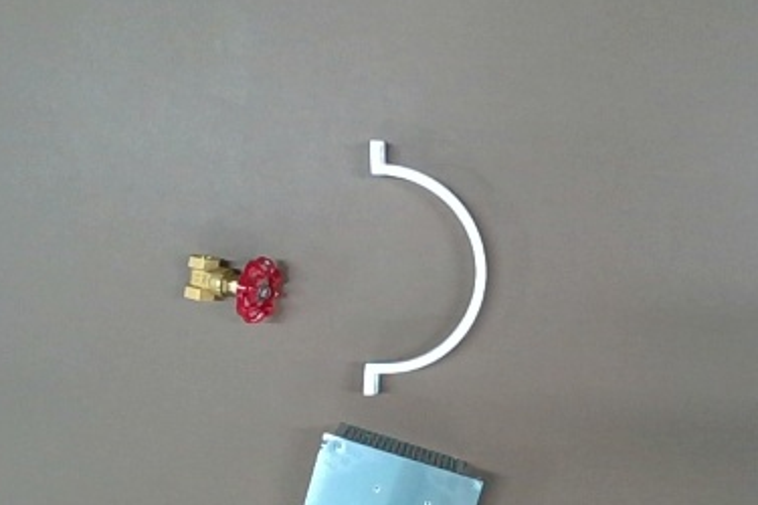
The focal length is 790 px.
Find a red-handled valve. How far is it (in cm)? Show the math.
Pixel: (257, 289)
Edge pixels: (187, 287), (282, 290)
Size in pixels = sqrt((282 - 187)^2 + (290 - 287)^2) = 95 px
Physical size ≈ 7.5 cm
Distance = focal length * physical size / size in pixels = 790 * 7.5 / 95 = 62.4 cm
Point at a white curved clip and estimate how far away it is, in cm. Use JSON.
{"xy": [383, 168], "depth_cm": 59.5}
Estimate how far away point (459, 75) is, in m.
0.602
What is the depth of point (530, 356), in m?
0.630
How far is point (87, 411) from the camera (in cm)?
66.2
